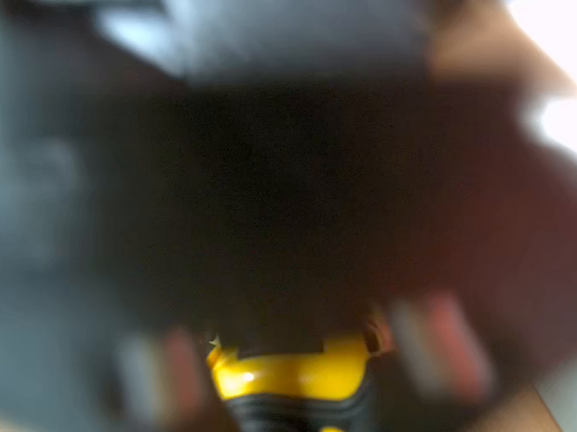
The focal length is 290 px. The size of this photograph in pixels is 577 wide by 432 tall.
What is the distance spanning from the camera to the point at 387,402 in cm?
7.3

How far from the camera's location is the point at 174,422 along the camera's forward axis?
0.228 feet

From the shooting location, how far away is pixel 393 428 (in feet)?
0.22

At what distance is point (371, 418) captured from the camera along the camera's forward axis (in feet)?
0.23
